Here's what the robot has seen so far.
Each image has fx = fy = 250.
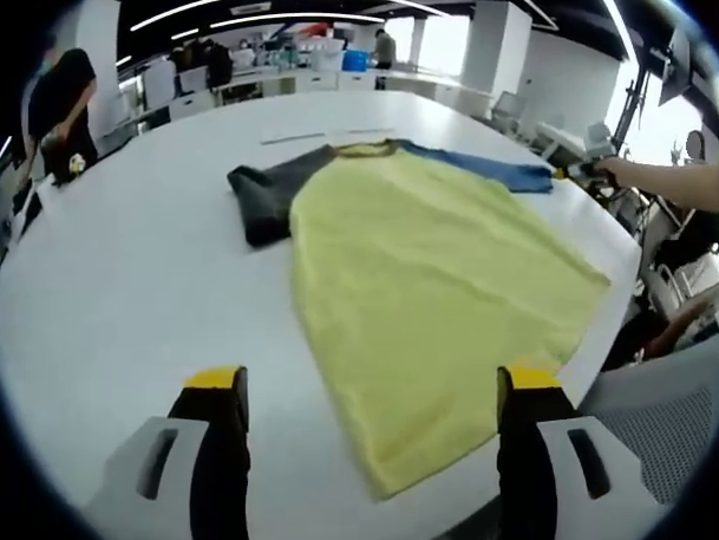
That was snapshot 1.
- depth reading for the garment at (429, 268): 9.0 inches.
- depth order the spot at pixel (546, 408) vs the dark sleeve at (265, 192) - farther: The dark sleeve at (265, 192).
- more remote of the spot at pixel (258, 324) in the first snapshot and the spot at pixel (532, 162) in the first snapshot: The spot at pixel (532, 162) in the first snapshot.
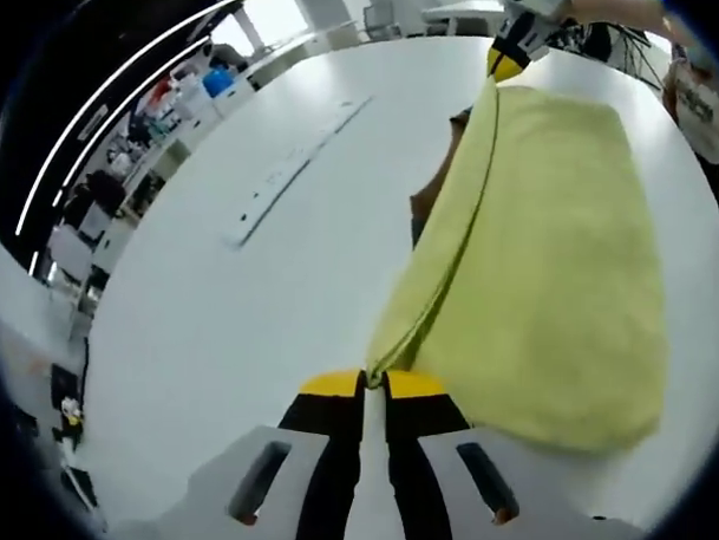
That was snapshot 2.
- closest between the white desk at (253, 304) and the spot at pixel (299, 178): The white desk at (253, 304).
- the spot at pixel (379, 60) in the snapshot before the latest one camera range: 108.6 inches.
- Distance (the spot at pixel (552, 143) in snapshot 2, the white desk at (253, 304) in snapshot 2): 12.4 inches.
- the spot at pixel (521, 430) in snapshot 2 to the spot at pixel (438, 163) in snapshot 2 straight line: 8.4 inches.
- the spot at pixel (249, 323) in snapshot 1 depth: 7.2 inches.
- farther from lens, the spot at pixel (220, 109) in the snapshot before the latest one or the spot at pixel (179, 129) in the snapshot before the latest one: The spot at pixel (220, 109) in the snapshot before the latest one.
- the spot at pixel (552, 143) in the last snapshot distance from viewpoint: 6.3 inches.
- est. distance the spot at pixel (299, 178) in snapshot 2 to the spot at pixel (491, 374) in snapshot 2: 10.3 inches.
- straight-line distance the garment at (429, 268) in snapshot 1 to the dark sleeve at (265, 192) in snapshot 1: 8.2 inches.
